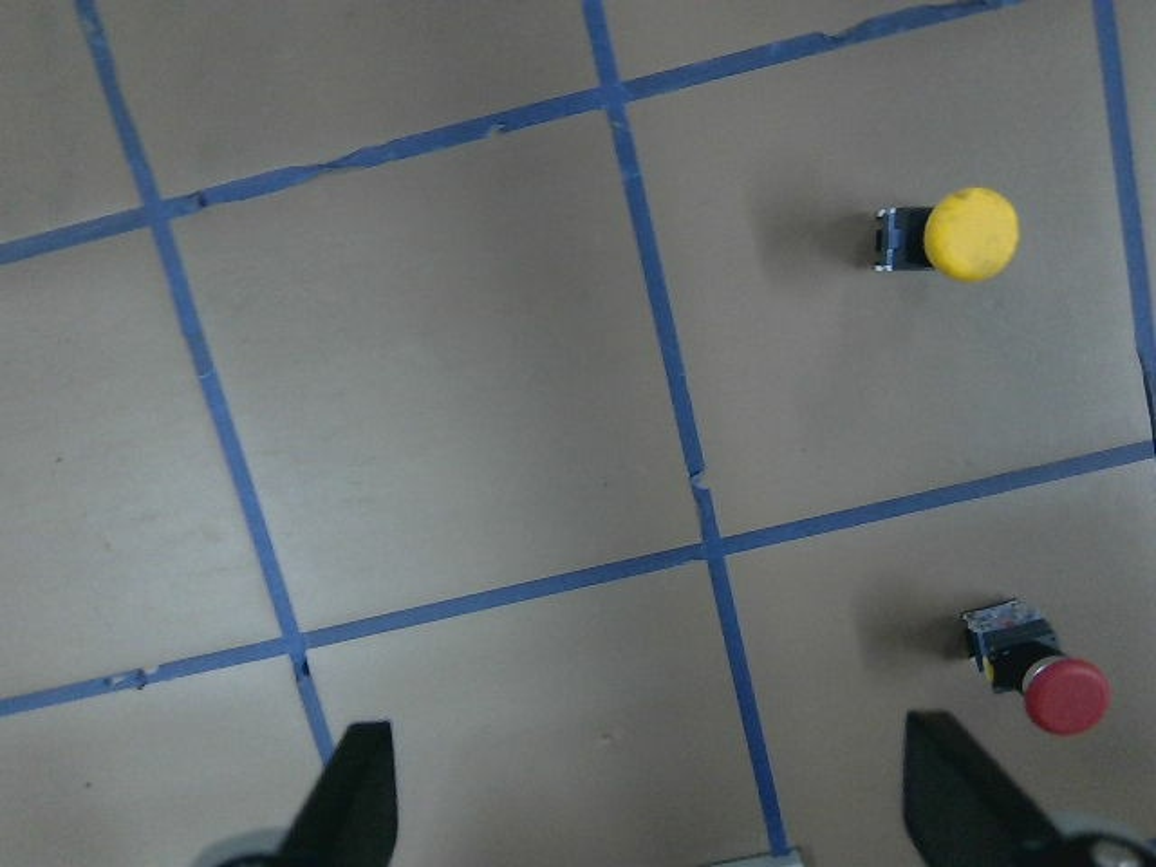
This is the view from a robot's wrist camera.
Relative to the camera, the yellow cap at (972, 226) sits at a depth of 13.6 in.
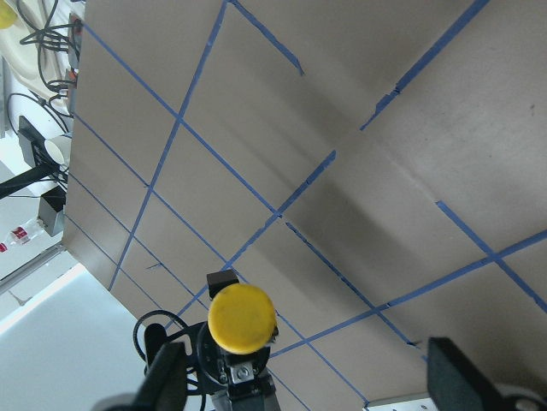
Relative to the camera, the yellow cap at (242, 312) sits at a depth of 13.3 in.
